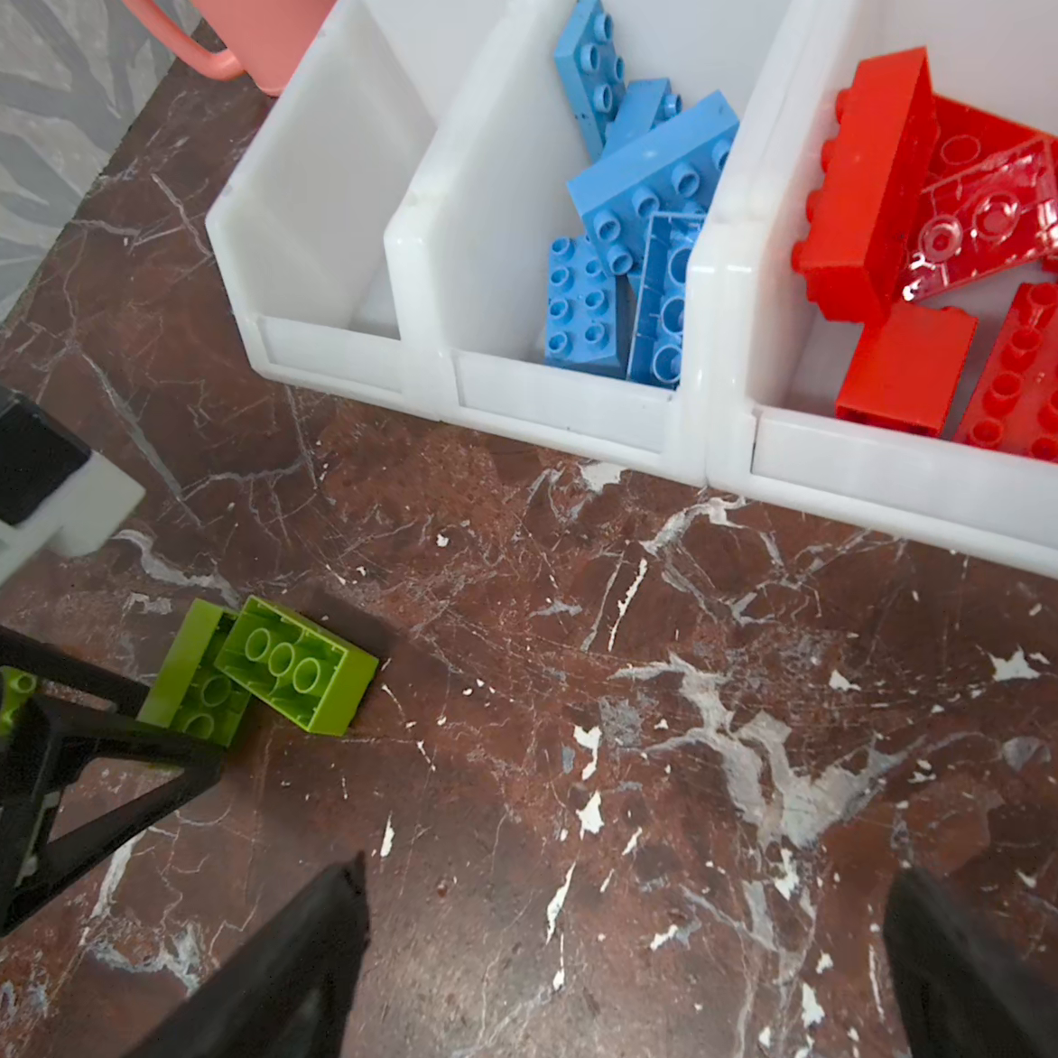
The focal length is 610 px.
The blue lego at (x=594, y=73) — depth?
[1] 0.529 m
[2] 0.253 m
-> 2
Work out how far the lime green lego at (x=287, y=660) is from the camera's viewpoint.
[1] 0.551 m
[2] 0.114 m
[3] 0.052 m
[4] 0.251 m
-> 4
